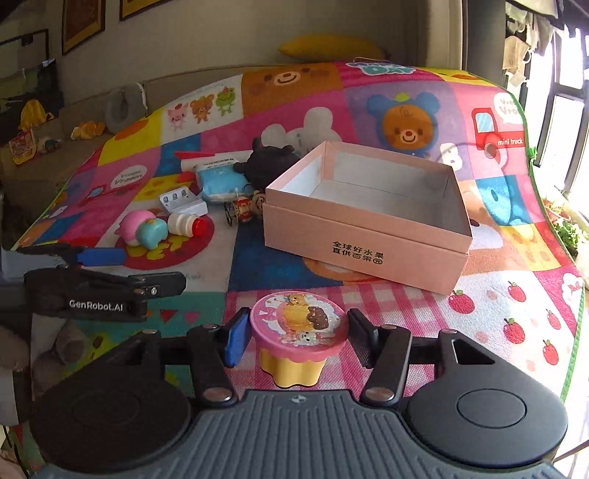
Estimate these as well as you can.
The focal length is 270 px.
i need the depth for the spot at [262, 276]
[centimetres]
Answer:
25.6 centimetres
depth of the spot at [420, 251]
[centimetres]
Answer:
22.0 centimetres
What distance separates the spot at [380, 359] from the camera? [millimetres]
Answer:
73 millimetres
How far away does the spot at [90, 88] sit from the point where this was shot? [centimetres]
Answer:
125.7 centimetres
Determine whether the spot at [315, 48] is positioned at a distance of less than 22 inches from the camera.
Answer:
nope
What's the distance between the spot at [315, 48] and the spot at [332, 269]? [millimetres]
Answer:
955 millimetres
